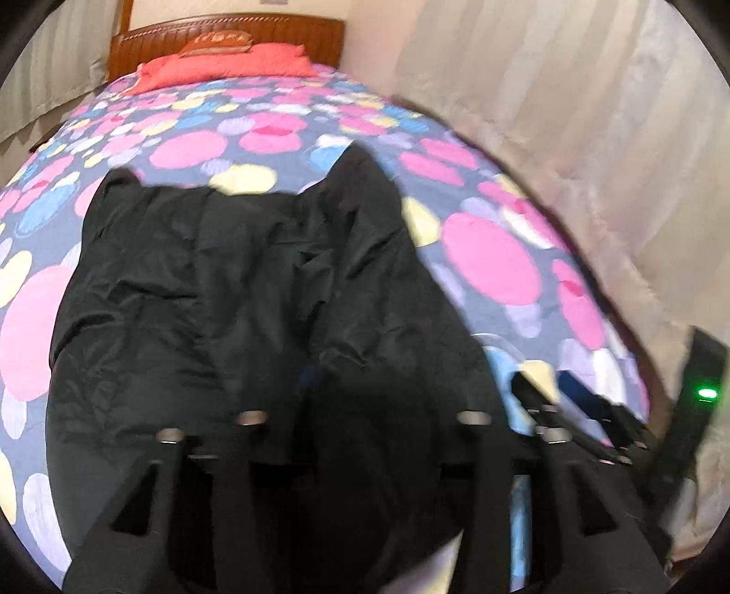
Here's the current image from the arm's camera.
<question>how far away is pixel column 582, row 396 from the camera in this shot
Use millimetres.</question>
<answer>159 mm</answer>
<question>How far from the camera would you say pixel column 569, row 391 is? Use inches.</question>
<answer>6.8 in</answer>
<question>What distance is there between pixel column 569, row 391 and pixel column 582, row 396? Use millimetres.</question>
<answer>14 mm</answer>
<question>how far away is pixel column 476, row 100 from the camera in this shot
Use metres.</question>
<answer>0.573 m</answer>
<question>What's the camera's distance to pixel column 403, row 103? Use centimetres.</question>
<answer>81.7 cm</answer>
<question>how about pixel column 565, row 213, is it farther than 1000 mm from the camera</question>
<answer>Nope</answer>
